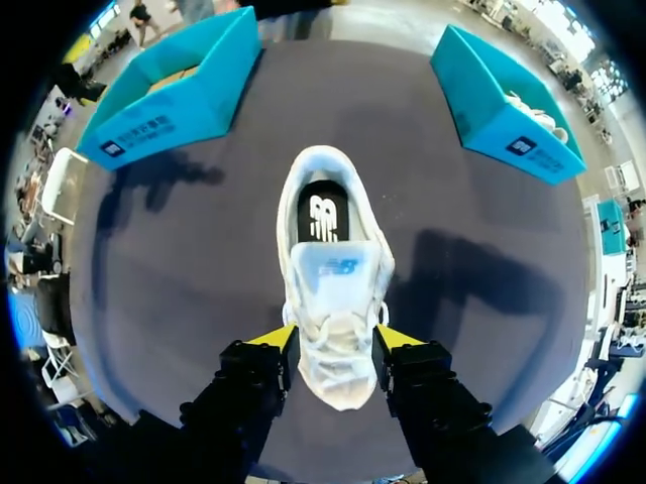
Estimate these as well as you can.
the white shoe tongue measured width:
0.056 metres
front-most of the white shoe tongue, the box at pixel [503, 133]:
the white shoe tongue
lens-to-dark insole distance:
0.233 metres
